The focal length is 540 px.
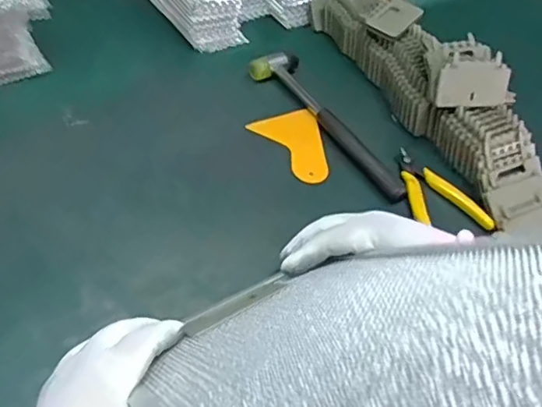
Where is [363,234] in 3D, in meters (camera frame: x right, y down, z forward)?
(0.069, 0.023, 0.402)

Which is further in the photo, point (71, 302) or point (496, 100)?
point (496, 100)

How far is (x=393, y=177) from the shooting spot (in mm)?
548

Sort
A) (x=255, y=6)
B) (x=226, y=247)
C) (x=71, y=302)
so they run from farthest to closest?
(x=255, y=6)
(x=226, y=247)
(x=71, y=302)

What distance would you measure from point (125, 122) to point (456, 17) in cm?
82.7

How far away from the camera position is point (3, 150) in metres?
0.510

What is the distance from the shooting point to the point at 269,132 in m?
0.577

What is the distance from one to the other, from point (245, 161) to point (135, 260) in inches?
6.24

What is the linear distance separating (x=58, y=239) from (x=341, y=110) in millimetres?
330

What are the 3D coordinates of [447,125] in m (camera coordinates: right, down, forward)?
(0.189, -0.083, 0.575)

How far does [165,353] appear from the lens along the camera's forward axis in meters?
0.352

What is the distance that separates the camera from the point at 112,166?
0.523 metres

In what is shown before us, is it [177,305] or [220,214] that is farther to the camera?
[220,214]

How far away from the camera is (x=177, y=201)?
511 mm

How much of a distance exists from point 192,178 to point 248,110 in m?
0.116

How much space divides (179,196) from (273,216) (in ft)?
0.303

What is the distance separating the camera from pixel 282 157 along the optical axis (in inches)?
22.11

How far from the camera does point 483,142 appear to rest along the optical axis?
0.561 metres

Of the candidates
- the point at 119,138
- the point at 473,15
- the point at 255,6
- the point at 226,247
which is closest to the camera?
the point at 226,247

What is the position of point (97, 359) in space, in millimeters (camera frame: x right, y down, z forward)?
(-102, 92, 316)

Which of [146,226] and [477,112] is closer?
[146,226]

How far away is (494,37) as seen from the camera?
3.746ft

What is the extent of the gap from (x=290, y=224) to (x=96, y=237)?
0.175 meters
